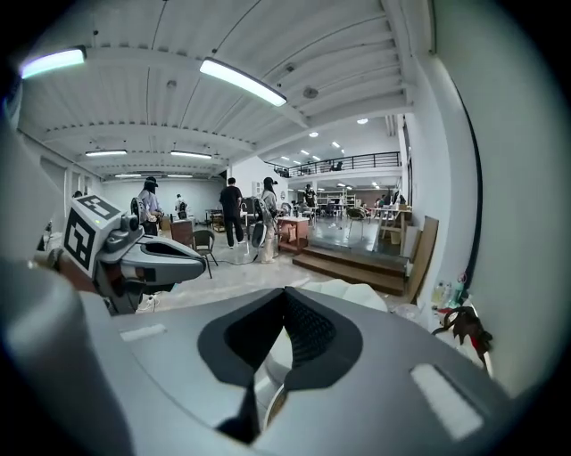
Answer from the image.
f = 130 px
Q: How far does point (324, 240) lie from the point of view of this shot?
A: 9.3 feet
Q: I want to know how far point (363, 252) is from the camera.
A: 7.0 feet
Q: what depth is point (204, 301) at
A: 4.4 feet
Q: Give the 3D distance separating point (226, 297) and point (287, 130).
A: 11.2 feet
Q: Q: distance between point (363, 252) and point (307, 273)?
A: 3.5 feet
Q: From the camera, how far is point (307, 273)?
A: 6.7 feet
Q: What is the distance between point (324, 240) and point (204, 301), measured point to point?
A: 7.8 feet
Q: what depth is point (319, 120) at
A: 7.2 feet
